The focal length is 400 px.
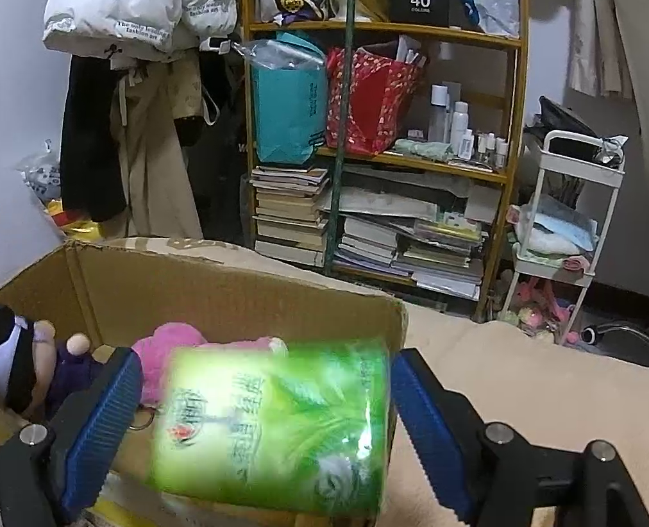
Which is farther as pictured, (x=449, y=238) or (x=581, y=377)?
(x=449, y=238)

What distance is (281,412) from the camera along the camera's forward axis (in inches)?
3.75

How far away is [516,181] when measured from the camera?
0.897 m

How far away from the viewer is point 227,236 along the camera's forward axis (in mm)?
1196

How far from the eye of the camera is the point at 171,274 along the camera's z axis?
250 millimetres

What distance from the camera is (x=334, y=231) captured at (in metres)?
1.011

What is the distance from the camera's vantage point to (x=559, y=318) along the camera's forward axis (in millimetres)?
1047

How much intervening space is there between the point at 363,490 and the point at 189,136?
110.4cm

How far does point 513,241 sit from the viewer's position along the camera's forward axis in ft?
2.746

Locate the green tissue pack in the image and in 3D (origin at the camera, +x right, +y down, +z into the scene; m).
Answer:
(274, 433), at (-0.011, 0.043, 0.093)

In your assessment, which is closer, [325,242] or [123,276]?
[123,276]

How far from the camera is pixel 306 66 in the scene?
84.7 centimetres

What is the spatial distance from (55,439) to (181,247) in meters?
0.495

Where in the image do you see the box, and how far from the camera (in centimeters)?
(217, 285), 24.6 centimeters

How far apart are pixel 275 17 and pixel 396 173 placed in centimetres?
50.6

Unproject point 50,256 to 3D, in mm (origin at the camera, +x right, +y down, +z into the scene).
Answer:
(-196, -4, 236)

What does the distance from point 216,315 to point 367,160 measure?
82.8 cm

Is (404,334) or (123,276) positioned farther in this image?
(123,276)

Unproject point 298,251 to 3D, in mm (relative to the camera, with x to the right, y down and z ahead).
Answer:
(-73, -33, 1118)
